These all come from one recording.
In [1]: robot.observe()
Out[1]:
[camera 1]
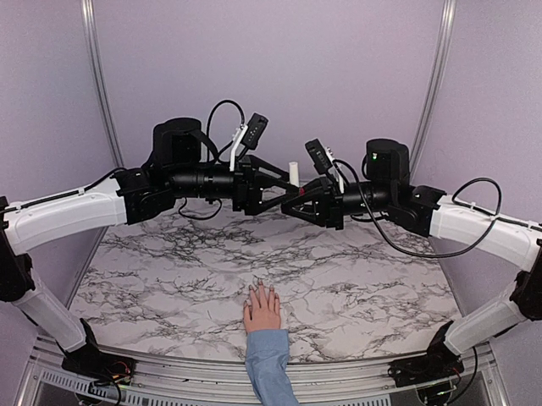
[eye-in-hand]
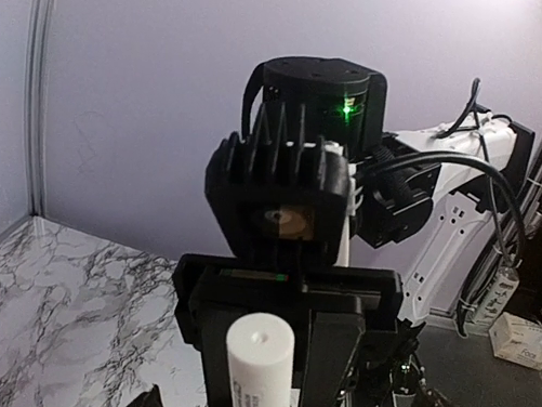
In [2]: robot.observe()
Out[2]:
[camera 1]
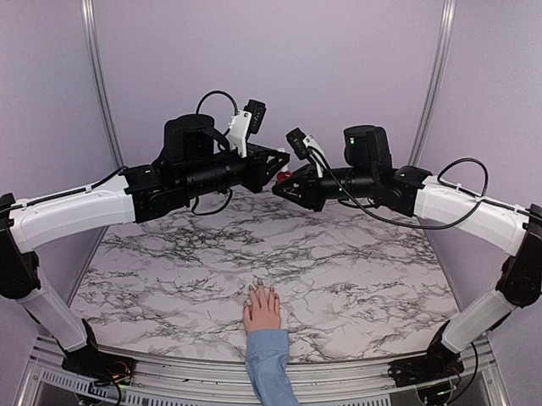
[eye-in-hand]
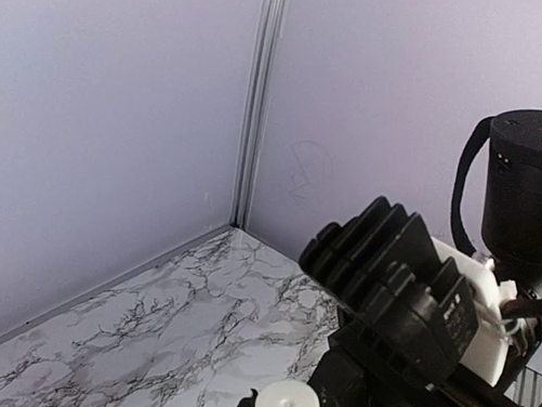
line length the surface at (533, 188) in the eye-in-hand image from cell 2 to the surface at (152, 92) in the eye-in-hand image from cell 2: 0.580 m.
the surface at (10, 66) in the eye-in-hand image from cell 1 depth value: 0.554 m.
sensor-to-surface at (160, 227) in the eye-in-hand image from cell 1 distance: 0.741 m.
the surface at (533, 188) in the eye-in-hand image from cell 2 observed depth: 0.120 m.
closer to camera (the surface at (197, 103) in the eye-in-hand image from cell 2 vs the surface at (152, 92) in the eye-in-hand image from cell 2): The surface at (152, 92) in the eye-in-hand image from cell 2.
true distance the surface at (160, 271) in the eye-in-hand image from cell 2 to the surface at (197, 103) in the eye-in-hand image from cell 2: 0.330 m.
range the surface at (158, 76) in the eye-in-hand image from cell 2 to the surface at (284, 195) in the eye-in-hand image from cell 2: 0.383 m.
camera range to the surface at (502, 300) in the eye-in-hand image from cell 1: 0.705 m.
